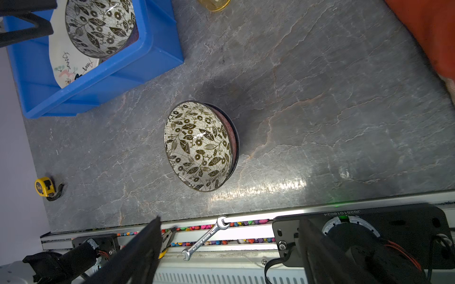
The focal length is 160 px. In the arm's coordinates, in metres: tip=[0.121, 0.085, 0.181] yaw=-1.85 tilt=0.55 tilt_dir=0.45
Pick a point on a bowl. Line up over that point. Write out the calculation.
Bowl: at (199, 146)
Going straight down, the gripper lands at: (269, 163)
Offset right in the image ~ -0.111 m
Offset up in the image ~ 0.023 m
Image right, in the arm's axes = (cos(yaw), sin(yaw)) = (cos(-1.85), sin(-1.85)) = (-0.276, -0.961)
Image up, in the arm's axes = (-sin(yaw), cos(yaw)) = (0.961, -0.276)
Move = offset right * image right + offset up * image up = -0.111 * (-0.276, -0.961) + 0.023 * (0.961, -0.276) = (0.053, 0.100) m
Goal = tip + move = (0.121, 0.085) + (0.053, 0.100) = (0.174, 0.185) m
Distance to move = sqrt(0.053**2 + 0.100**2) = 0.113 m
Lined up already (within 0.02 m)? 0.113 >= 0.02, so no
